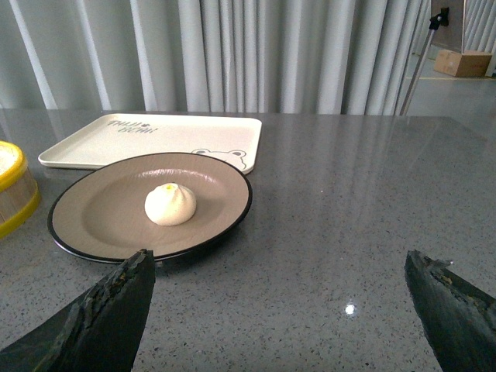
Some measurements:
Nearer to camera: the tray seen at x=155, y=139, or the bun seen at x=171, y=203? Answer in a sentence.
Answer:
Comparing how far the tray seen at x=155, y=139 and the bun seen at x=171, y=203 are from the camera, the nearer is the bun.
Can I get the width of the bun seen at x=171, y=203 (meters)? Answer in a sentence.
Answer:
From the image, the width of the bun seen at x=171, y=203 is estimated at 0.058 meters.
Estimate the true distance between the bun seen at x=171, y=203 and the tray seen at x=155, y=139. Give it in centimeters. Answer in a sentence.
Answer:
The estimated distance from the tray seen at x=155, y=139 to the bun seen at x=171, y=203 is 33.0 centimeters.
